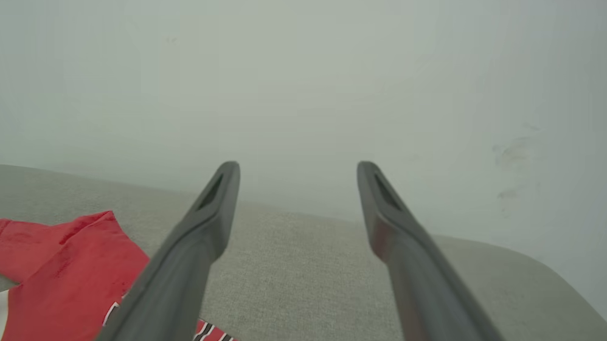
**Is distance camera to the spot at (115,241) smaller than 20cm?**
no

